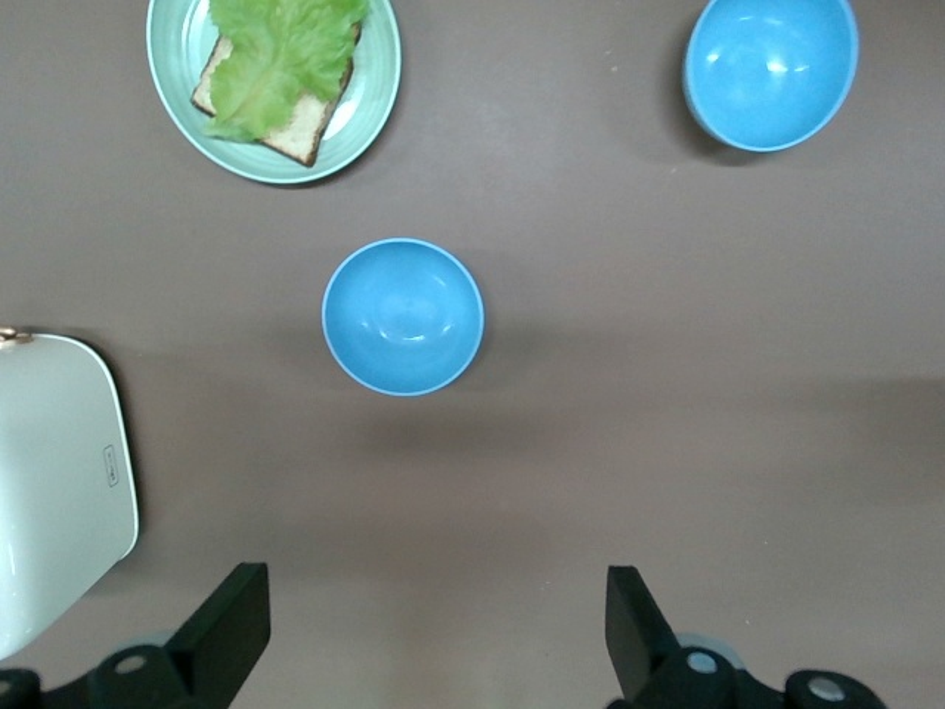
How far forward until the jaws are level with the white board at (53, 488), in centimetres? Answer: 26.8 cm
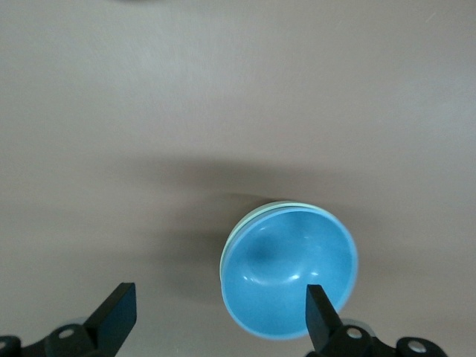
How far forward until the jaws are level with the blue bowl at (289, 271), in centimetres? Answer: 16.8 cm
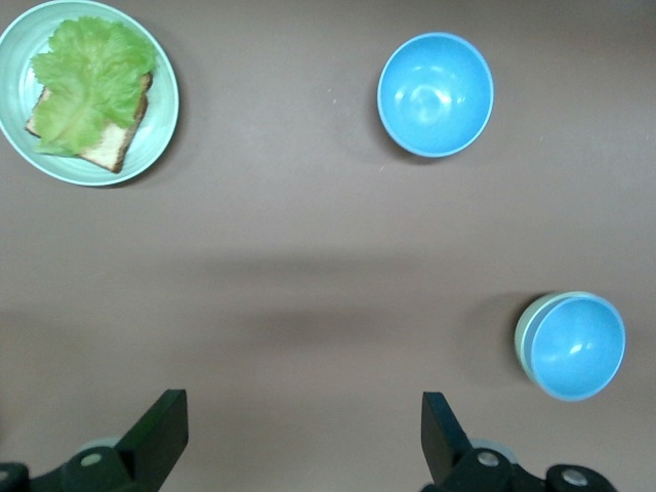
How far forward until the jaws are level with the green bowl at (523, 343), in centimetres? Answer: 34.3 cm
